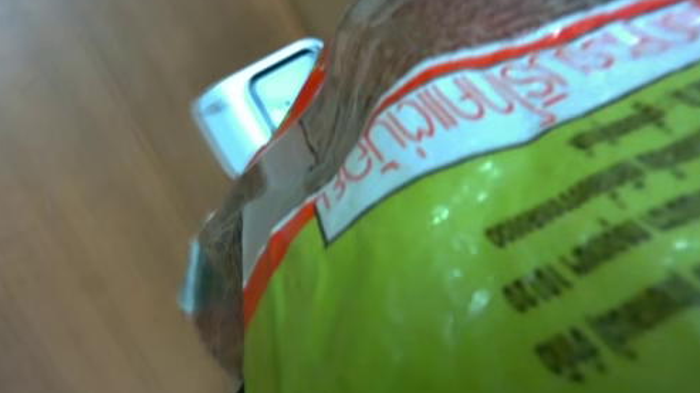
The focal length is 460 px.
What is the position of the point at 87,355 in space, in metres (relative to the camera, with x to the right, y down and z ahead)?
(-0.212, 0.129, 0.354)

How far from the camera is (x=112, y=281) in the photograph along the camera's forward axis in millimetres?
374

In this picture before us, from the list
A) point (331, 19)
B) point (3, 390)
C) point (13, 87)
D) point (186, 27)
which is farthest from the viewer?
point (331, 19)

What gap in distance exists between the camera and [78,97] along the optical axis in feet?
1.228

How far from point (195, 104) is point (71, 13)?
131mm

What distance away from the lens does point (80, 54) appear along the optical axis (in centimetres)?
37.9

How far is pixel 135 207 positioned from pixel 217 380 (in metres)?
0.178

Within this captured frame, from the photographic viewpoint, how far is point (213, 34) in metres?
0.466

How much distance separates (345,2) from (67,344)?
16.38 inches

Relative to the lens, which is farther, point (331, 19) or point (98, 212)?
point (331, 19)

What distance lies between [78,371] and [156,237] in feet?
0.403

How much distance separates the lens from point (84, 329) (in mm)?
355

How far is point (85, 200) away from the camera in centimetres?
36.8

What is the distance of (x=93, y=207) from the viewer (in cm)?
37.1

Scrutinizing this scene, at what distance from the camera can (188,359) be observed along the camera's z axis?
1.333ft

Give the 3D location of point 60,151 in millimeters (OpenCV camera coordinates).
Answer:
(-240, -38, 359)

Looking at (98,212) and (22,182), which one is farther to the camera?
(98,212)

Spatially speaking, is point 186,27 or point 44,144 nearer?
point 44,144

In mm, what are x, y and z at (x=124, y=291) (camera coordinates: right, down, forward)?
(-193, 82, 379)

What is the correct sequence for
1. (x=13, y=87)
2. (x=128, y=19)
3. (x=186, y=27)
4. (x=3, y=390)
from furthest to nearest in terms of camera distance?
(x=186, y=27) → (x=128, y=19) → (x=13, y=87) → (x=3, y=390)

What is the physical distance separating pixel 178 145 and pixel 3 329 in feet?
0.674

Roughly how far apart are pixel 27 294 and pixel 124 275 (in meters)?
0.072

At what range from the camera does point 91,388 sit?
353mm
